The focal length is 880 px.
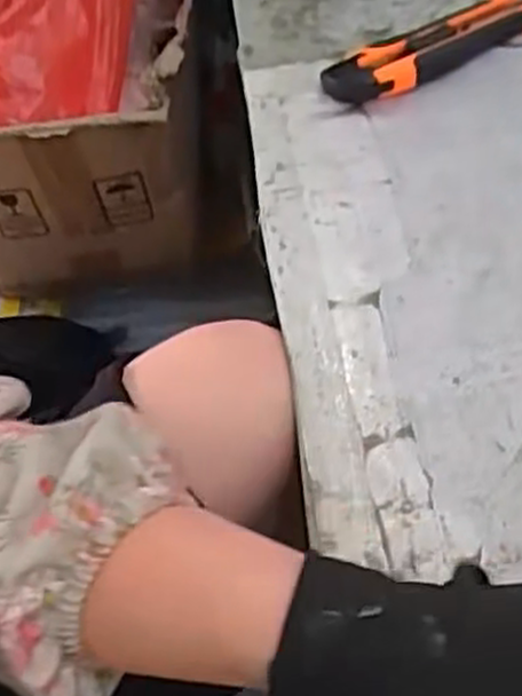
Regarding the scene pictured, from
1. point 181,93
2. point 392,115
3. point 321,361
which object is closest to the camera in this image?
point 321,361

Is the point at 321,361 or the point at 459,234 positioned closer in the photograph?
the point at 321,361

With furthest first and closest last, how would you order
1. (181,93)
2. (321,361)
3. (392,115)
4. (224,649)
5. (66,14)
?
(181,93)
(66,14)
(392,115)
(321,361)
(224,649)

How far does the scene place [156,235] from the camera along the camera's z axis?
81.4 cm

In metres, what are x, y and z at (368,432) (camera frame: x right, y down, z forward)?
(0.047, 0.037, 0.381)

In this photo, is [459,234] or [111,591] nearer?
[111,591]

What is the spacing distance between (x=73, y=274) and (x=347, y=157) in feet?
1.469

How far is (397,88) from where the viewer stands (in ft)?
1.687

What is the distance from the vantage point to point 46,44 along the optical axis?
794 millimetres

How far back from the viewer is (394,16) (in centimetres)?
56.5

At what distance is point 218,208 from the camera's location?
3.043 ft

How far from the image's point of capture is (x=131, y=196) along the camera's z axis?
76.5 centimetres

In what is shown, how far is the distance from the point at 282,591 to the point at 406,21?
0.401m

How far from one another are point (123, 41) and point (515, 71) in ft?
1.750

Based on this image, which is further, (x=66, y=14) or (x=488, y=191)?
(x=66, y=14)

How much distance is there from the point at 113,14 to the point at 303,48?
1.429ft

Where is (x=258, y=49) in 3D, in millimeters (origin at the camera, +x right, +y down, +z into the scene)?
(-2, -189, 566)

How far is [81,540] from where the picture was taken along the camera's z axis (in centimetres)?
29.2

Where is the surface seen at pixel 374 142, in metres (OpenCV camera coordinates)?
(0.064, -0.115, 0.499)

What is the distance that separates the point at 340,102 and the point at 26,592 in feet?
1.140

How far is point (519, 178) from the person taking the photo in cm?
47.2

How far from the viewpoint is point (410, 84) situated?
0.518m

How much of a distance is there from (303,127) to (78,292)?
1.487 ft
